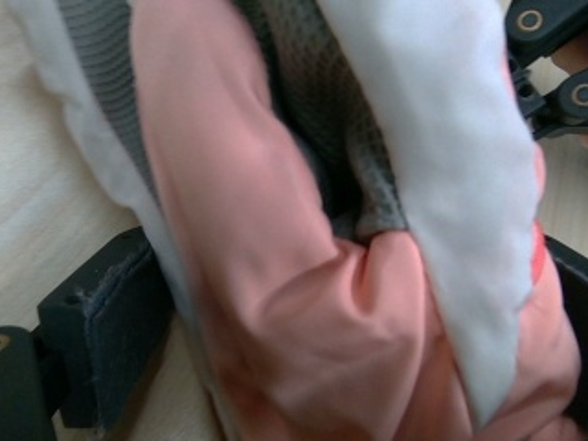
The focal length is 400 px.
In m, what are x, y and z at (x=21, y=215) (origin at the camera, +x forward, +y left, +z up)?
(0.093, 0.065, 0.001)

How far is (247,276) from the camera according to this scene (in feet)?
0.202

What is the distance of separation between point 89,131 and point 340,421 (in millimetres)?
69

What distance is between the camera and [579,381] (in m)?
0.067

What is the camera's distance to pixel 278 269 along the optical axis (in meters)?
0.061

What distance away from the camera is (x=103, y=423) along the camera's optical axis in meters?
0.064

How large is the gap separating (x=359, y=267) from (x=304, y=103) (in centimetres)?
3.0

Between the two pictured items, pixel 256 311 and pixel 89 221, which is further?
pixel 89 221

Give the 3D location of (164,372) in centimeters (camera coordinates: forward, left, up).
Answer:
(9.8, 3.2, -3.7)

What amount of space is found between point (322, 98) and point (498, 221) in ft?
0.110

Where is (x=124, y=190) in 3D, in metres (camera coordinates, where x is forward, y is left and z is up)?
(0.079, 0.034, 0.006)

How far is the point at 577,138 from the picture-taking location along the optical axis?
0.233 m

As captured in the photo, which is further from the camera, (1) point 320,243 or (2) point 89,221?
(2) point 89,221

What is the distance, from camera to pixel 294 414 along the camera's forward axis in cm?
6.4

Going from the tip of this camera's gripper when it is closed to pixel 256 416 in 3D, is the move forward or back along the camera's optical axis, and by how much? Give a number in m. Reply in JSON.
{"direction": "back", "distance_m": 0.042}

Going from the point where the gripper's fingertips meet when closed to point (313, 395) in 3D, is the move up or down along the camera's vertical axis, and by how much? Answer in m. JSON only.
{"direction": "down", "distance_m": 0.020}

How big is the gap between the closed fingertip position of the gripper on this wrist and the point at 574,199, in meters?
0.172

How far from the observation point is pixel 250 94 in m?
0.060

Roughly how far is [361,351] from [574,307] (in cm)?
4.0

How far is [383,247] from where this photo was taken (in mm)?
59

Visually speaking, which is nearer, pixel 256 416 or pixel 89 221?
pixel 256 416

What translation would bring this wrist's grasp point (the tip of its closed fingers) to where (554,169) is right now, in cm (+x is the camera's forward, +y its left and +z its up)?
(9.7, -12.9, 3.4)

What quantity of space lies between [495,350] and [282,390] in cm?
3.2

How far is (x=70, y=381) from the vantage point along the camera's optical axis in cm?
6.1
